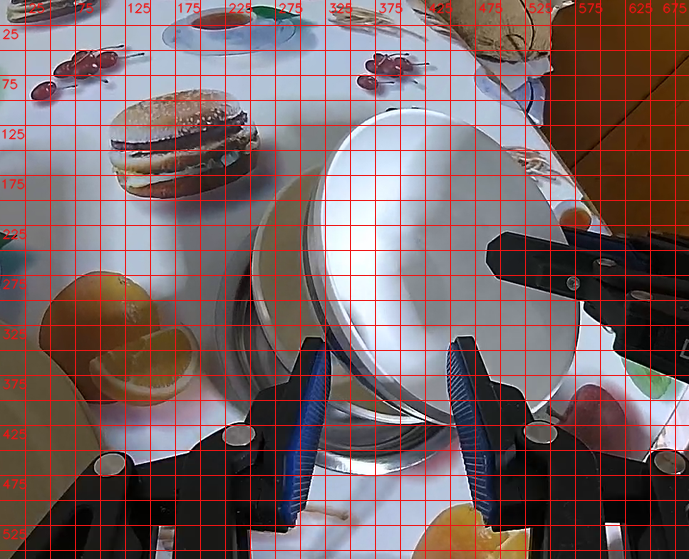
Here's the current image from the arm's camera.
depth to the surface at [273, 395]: 98 millimeters
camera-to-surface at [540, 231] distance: 172 millimeters
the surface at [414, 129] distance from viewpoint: 156 millimeters
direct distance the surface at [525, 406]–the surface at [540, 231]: 107 millimeters
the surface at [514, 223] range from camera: 175 millimeters
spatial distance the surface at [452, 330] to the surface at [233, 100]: 209 millimeters
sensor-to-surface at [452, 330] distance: 173 millimeters
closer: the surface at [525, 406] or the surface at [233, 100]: The surface at [525, 406]
